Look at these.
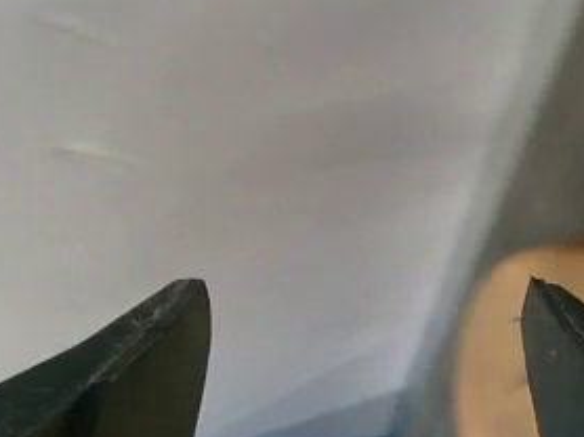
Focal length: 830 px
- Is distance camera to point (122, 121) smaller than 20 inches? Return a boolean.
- True
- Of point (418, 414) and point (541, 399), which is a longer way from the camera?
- Point (418, 414)
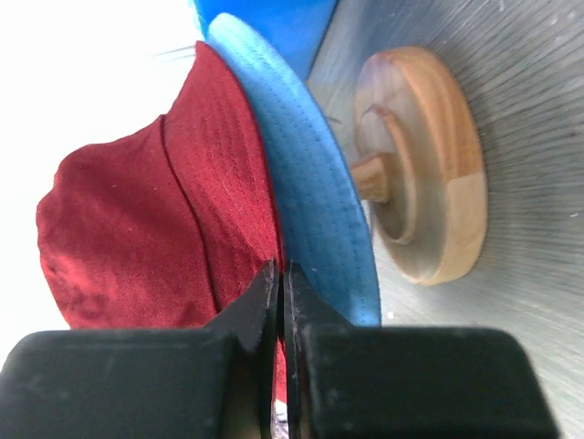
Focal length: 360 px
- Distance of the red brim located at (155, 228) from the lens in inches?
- 7.1 inches
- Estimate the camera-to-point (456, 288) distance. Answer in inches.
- 9.0 inches
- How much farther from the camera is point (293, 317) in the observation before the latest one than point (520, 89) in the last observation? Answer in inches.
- 7.6 inches
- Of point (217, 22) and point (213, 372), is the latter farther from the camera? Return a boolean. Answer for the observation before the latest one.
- True
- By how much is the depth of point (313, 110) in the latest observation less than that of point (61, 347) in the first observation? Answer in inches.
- 6.3 inches
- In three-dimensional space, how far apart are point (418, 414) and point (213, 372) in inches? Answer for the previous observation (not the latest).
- 3.8 inches
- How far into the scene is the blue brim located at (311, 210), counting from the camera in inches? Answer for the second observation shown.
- 5.5 inches
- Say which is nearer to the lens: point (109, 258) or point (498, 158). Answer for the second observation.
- Point (498, 158)
